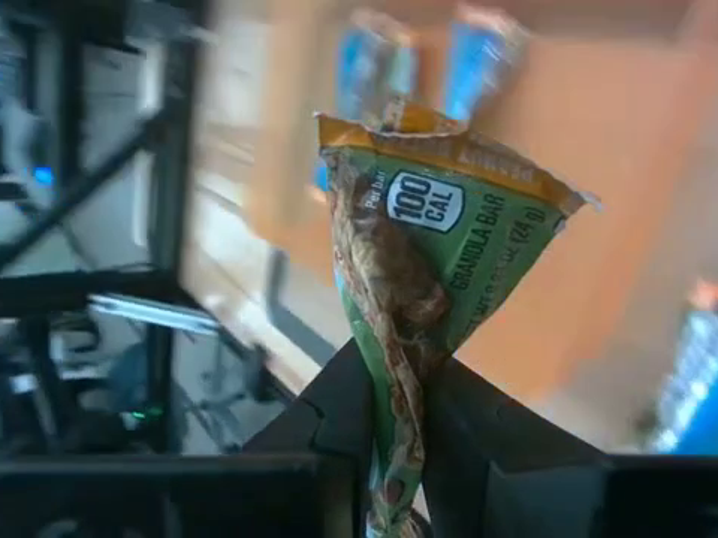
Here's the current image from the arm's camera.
Operator: depth of the green-and-orange granola bar at <436, 224>
Robot: Roughly 7.9 cm.
Operator: Now find how far the spot at pixel <30, 238> is from the spot at pixel <283, 198>.
Robot: Looks like 28.0 cm.
